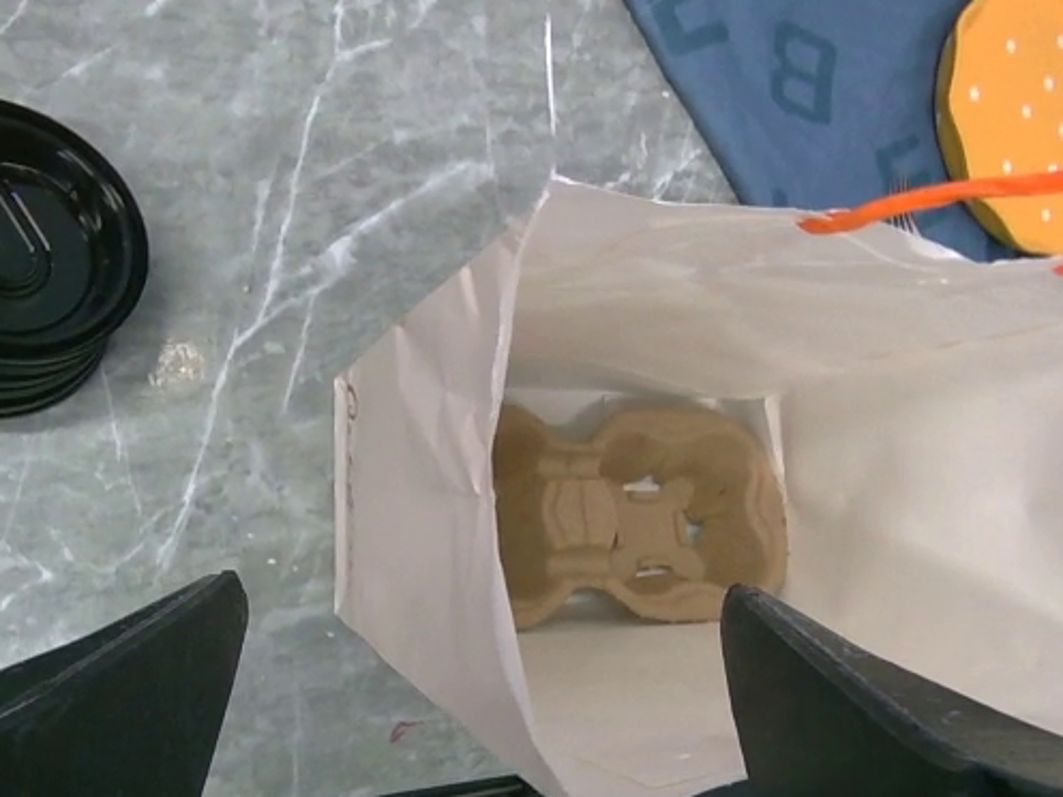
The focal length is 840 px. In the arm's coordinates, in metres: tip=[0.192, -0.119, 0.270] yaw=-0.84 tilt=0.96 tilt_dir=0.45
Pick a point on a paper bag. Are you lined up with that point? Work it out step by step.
Paper bag: pixel (980, 427)
Spot straight below the gripper: (294, 545)
Offset right in the picture ≈ 0.213 m
Offset up in the picture ≈ 0.048 m
Picture right, in the arm's axes = (cos(yaw), sin(yaw)) = (cos(-0.84), sin(-0.84)) = (0.667, -0.745)
Picture up, in the arm's axes = (-sin(yaw), cos(yaw)) = (0.745, 0.667)
Move = offset right × picture right + offset up × picture up = 0.213 × (0.667, -0.745) + 0.048 × (0.745, 0.667) = (0.178, -0.127) m
New position = tip + move = (0.192, -0.119) + (0.178, -0.127) = (0.370, -0.246) m
Distance to move = √(0.178² + (-0.127)²) = 0.219 m
Lined up (within 0.02 m)? 0.219 ≥ 0.02, so no
